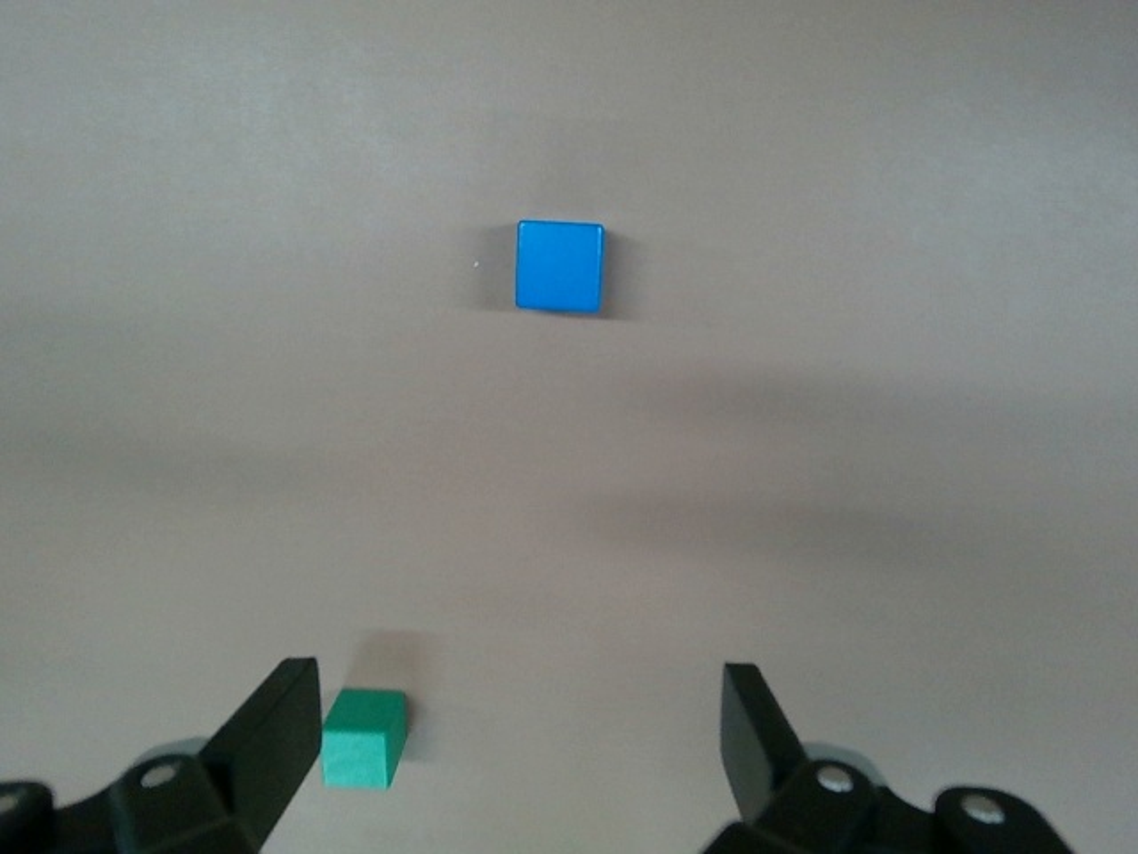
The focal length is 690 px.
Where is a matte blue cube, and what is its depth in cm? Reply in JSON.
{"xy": [559, 253], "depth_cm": 39.2}
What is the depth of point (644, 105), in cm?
41.4
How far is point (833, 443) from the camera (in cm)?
47.1
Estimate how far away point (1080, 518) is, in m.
0.484
